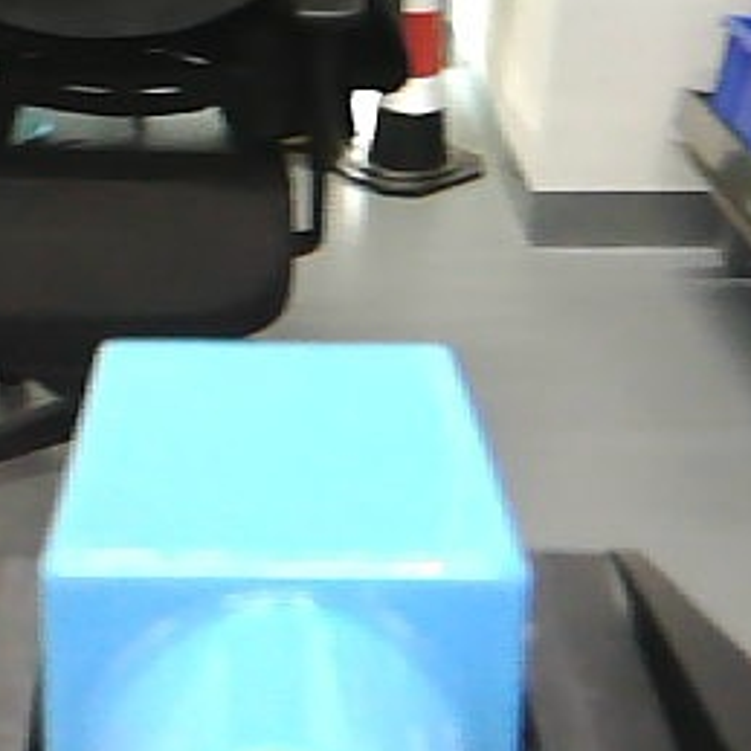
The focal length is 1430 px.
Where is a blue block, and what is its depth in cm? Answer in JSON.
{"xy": [288, 569], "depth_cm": 8.6}
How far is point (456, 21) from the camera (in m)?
3.13
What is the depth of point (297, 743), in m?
0.08
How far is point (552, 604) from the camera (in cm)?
10.2
